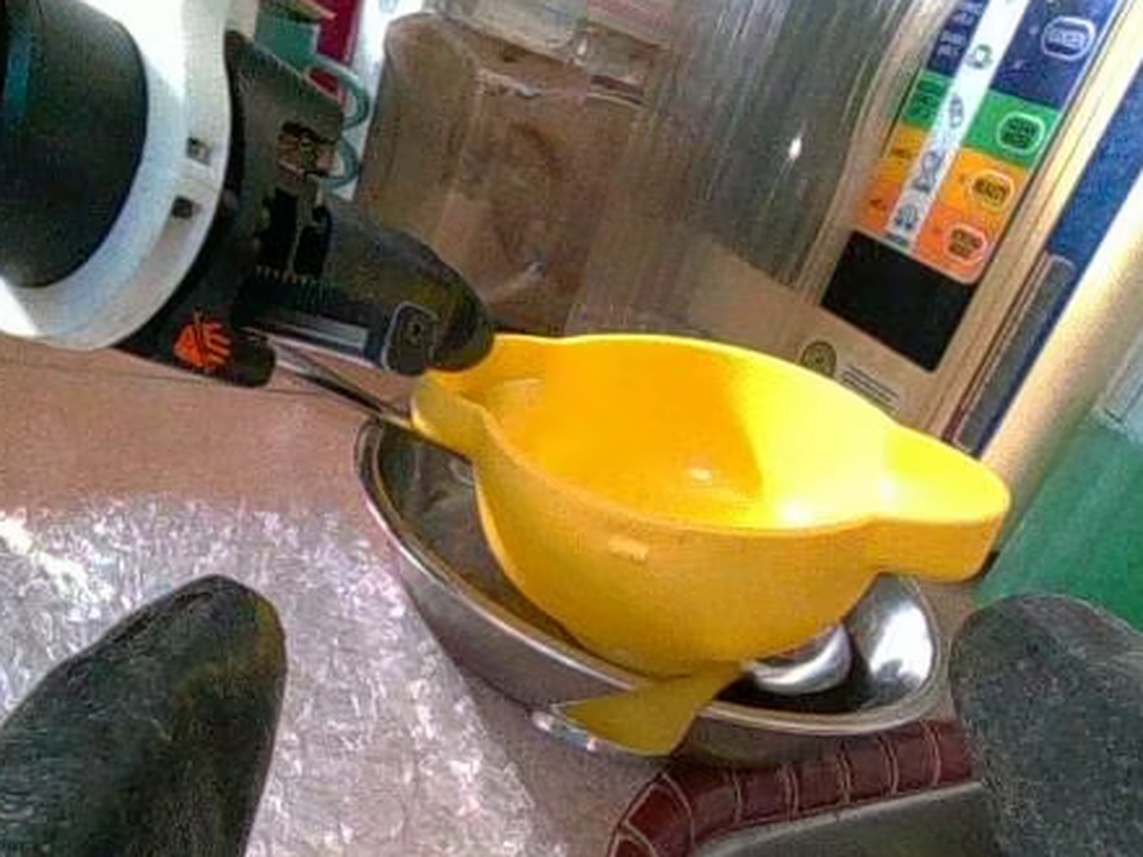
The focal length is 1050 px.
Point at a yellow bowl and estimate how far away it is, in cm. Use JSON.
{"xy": [692, 497], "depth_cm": 30.5}
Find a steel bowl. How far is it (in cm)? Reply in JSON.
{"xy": [497, 634], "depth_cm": 22.2}
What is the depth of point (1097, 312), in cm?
33.8
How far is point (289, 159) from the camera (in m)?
0.19
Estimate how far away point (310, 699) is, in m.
0.20
